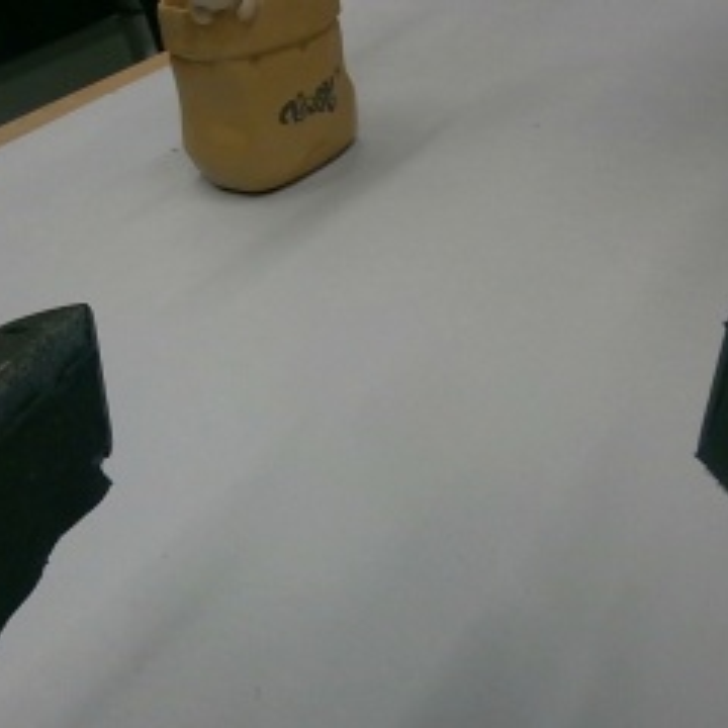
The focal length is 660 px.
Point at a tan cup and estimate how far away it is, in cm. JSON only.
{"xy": [262, 77], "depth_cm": 26.9}
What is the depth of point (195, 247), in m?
0.279
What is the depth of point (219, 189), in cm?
31.5
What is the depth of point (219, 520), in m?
0.174
